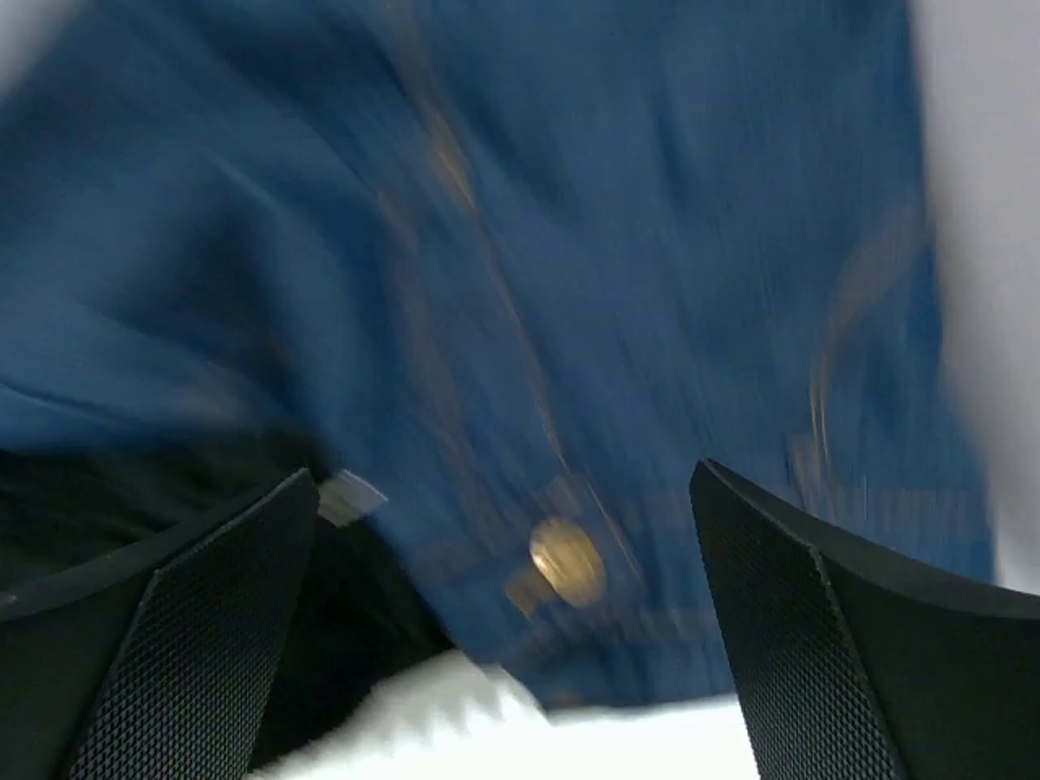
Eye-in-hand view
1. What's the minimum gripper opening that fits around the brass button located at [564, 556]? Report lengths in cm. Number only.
2.1
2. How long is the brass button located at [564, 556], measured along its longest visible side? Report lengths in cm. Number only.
3.3
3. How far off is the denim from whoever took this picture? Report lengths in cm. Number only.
22.5
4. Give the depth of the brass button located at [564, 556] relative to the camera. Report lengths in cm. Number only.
22.8
